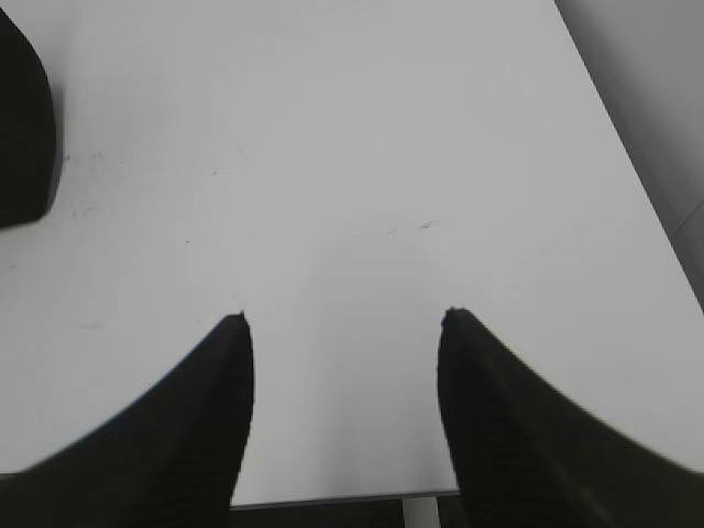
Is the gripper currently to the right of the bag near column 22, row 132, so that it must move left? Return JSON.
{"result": true}
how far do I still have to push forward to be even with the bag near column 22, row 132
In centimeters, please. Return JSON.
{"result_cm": 27.5}
